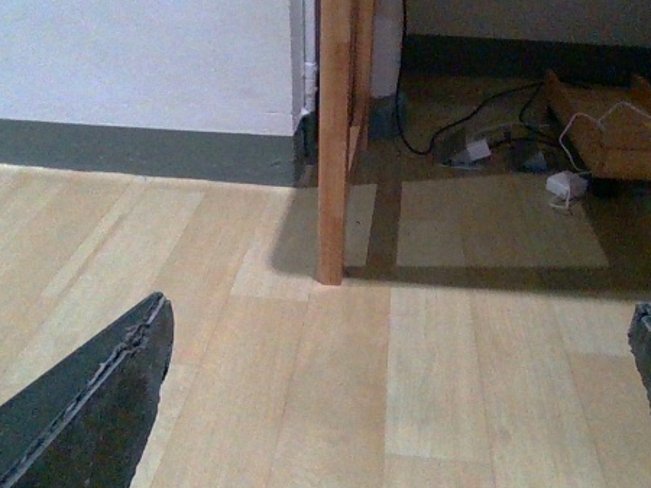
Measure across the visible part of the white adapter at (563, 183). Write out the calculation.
Physical size ~ 7.3 cm
Edges: (548, 176), (583, 194)
Size in the image = sqrt((583 - 548)**2 + (194 - 176)**2) = 39 px
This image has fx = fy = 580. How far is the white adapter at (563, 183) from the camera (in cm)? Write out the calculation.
Depth = focal length * physical size / size in the image = 580 * 7.3 / 39 = 108.6 cm
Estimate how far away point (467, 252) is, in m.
0.97
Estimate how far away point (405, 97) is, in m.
1.41
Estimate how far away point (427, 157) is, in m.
1.25
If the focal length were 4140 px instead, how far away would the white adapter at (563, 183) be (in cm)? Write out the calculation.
Depth = focal length * physical size / size in the image = 4140 * 7.3 / 39 = 774.9 cm
